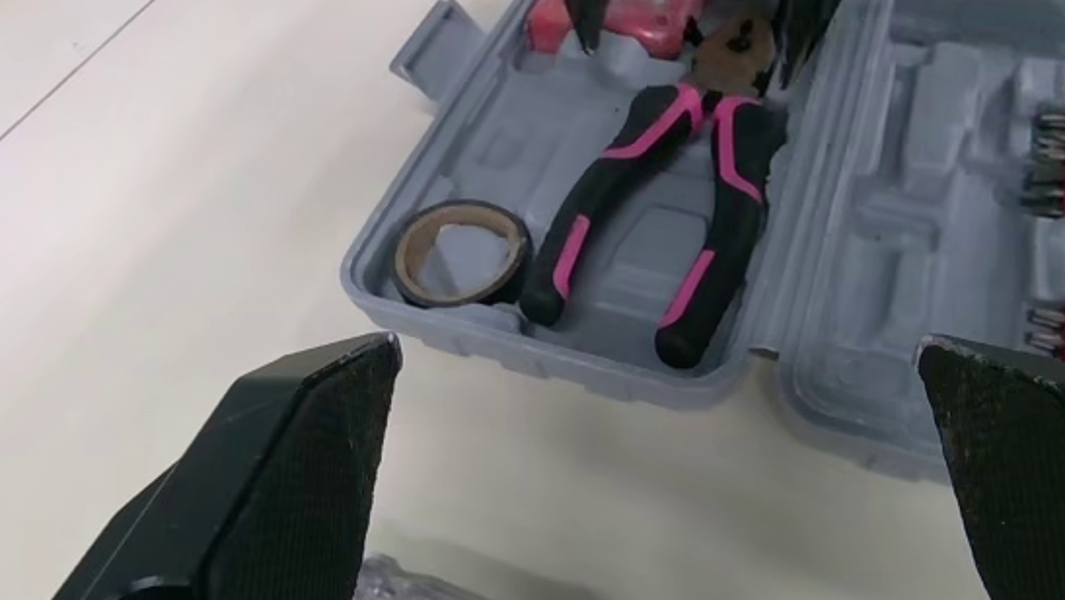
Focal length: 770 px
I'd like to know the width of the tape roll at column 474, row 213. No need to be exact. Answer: 0.04 meters
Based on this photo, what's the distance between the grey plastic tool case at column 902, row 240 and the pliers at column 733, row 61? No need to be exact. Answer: 0.09 meters
